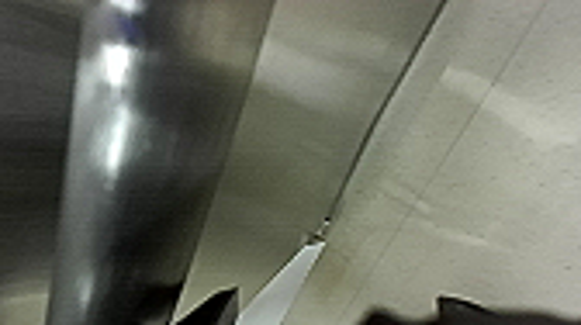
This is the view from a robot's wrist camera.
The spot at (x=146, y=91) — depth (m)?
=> Estimated at 0.094 m.
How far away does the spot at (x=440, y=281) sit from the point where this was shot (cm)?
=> It's roughly 71.4 cm from the lens.
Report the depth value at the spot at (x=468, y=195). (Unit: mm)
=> Looks like 687 mm.
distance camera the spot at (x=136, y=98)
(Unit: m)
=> It's roughly 0.094 m from the lens.
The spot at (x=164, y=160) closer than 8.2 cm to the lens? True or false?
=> False
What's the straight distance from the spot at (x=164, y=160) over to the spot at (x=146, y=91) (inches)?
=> That's roughly 0.9 in.
